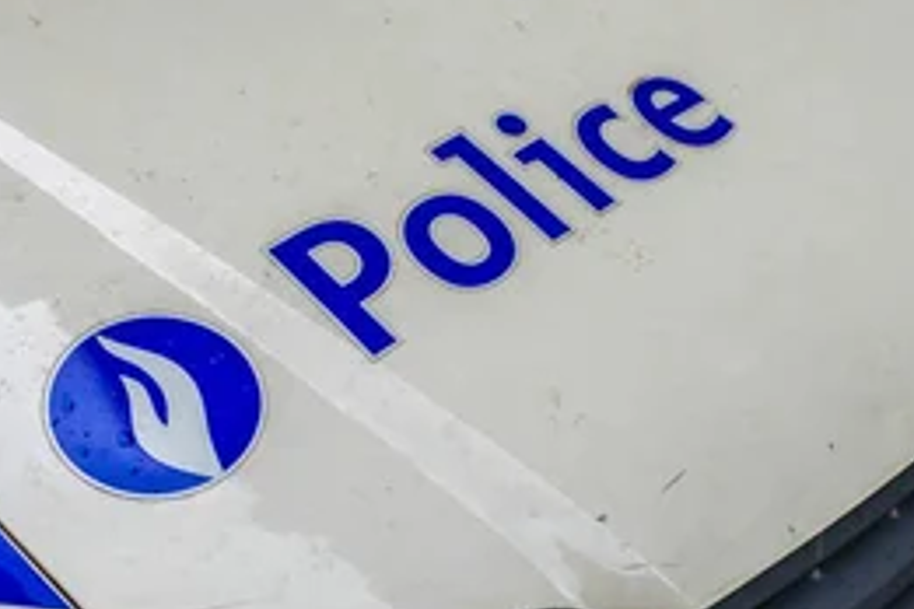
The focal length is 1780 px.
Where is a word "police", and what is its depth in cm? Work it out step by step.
Location: (527, 194)
Endpoints: (309, 292), (709, 103)
Span in pixels = √((709 - 309)² + (292 - 103)²) = 442 px
Actual span ≈ 37.1 cm
Distance = focal length · actual span / span in pixels = 1780 · 37.1 / 442 = 149.4 cm
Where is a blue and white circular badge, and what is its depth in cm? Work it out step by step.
Location: (155, 407)
Endpoints: (47, 407), (264, 404)
Span in pixels = √((264 - 47)² + (407 - 404)²) = 217 px
Actual span ≈ 16.4 cm
Distance = focal length · actual span / span in pixels = 1780 · 16.4 / 217 = 134.5 cm
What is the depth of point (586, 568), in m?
1.347
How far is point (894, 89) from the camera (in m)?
1.722
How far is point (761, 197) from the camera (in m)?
1.579
